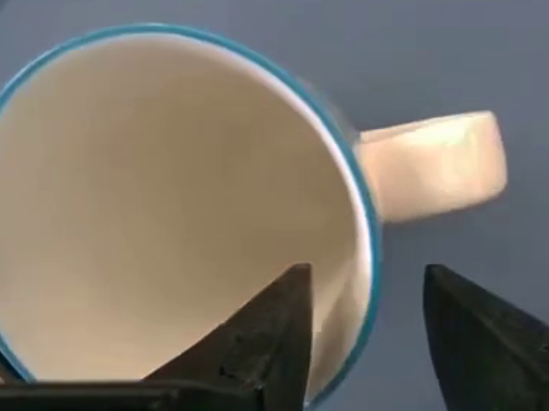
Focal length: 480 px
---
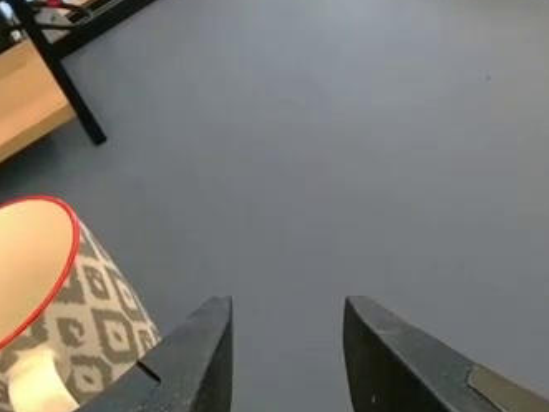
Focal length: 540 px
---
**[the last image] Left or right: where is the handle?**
left

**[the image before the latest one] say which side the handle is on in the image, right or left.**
right

